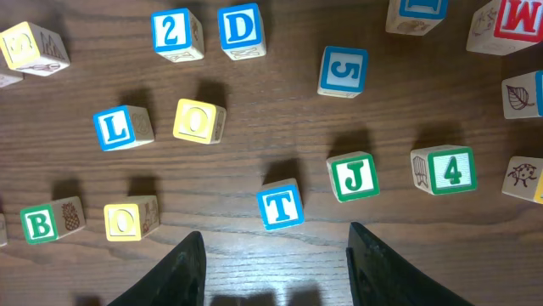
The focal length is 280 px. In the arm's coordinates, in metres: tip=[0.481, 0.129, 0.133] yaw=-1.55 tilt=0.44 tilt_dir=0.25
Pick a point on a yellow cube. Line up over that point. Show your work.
Yellow cube: at (200, 117)
Spot straight below the gripper: (285, 199)
Gap right in the picture: about -0.064 m
Gap up in the picture: about 0.059 m
Picture right, in the arm's axes = (cos(yaw), sin(yaw)) = (cos(-1.55), sin(-1.55)) = (0.021, -1.000)
Picture up, in the arm's axes = (-sin(yaw), cos(yaw)) = (1.000, 0.021)
Move = gap right * picture right + gap up * picture up = -0.064 * (0.021, -1.000) + 0.059 * (1.000, 0.021) = (0.058, 0.065) m
Target = tip + move = (0.481, 0.129) + (0.058, 0.065) = (0.539, 0.194) m
Length of the move = sqrt(0.058^2 + 0.065^2) = 0.087 m
Lined up before the move (within 0.02 m)? 0.087 >= 0.02, so no
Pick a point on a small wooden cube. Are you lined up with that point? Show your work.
Small wooden cube: at (131, 215)
Spot straight below the gripper: (285, 199)
Gap right in the picture: about -0.121 m
Gap up in the picture: about -0.016 m
Picture right, in the arm's axes = (cos(yaw), sin(yaw)) = (cos(-1.55), sin(-1.55)) = (0.021, -1.000)
Picture up, in the arm's axes = (-sin(yaw), cos(yaw)) = (1.000, 0.021)
Move = gap right * picture right + gap up * picture up = -0.121 * (0.021, -1.000) + (-0.016) * (1.000, 0.021) = (-0.019, 0.121) m
Target = tip + move = (0.481, 0.129) + (-0.019, 0.121) = (0.462, 0.250) m
Length of the move = sqrt((-0.019)^2 + 0.121^2) = 0.122 m
Lined up (within 0.02 m)? 0.122 >= 0.02, so no
